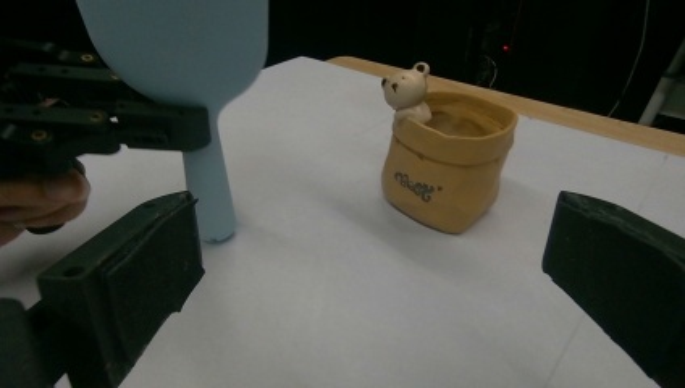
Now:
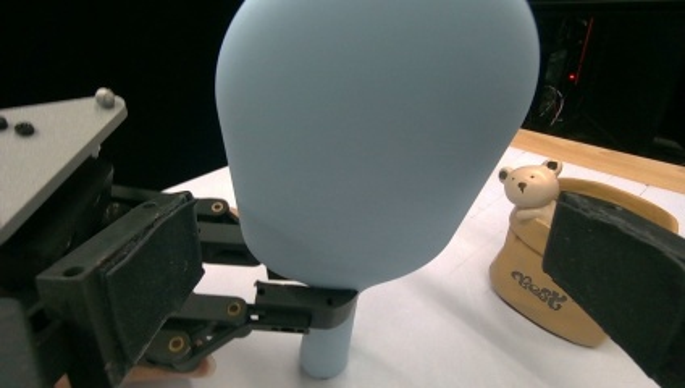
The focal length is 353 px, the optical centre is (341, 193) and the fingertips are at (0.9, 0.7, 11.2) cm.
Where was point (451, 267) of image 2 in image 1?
[351, 182]
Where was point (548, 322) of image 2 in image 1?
[422, 215]
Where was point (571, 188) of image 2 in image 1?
[447, 100]
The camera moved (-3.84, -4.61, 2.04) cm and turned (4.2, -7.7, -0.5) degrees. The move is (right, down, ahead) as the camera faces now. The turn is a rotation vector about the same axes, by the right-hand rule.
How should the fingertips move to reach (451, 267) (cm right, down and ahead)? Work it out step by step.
In image 1: (351, 182)
Lens distortion: small
Without the rotation = (351, 182) rotated by (-4.2, 7.7, 0.5) degrees = (399, 208)
Disparity in y = 208 − 267 = -59 px
Pixels from centre = 208 − 193 = 15 px
Depth = (focal length × move down − pixels from centre × move ahead) / disparity = (353 × (-4.61) − 15 × 2.04) / (-59) = (-1627.33 − 30.6) / (-59) = -1657.93 / (-59) = 28.1 cm
Right of the camera = (x − centre x) × depth / focal length = (451 − 341) × 28.1 / 353 = 8.8 cm
Down from the camera = (y − centre y) × depth / focal length = (267 − 193) × 28.1 / 353 = 5.9 cm
Offset = (right, down, depth) − fingertips = (8.8, 5.9, 28.1) − (0.9, 0.7, 11.2) = (7.9, 5.2, 16.9) cm
If I closed now, would that point be between the fingertips? no
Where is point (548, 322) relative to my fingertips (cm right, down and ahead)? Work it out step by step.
In image 1: (422, 215)
Lens distortion: small
Without the rotation = (422, 215) rotated by (-4.2, 7.7, 0.5) degrees = (474, 244)
Disparity in y = 244 − 322 = -78 px
Pixels from centre = 244 − 193 = 51 px
Depth = (focal length × move down − pixels from centre × move ahead) / disparity = (353 × (-4.61) − 51 × 2.04) / (-78) = (-1627.33 − 104.04) / (-78) = -1731.37 / (-78) = 22.2 cm
Right of the camera = (x − centre x) × depth / focal length = (548 − 341) × 22.2 / 353 = 13.0 cm
Down from the camera = (y − centre y) × depth / focal length = (322 − 193) × 22.2 / 353 = 8.1 cm
Offset = (right, down, depth) − fingertips = (13.0, 8.1, 22.2) − (0.9, 0.7, 11.2) = (12.1, 7.4, 11.0) cm
If I closed now, would that point be between the fingertips? no
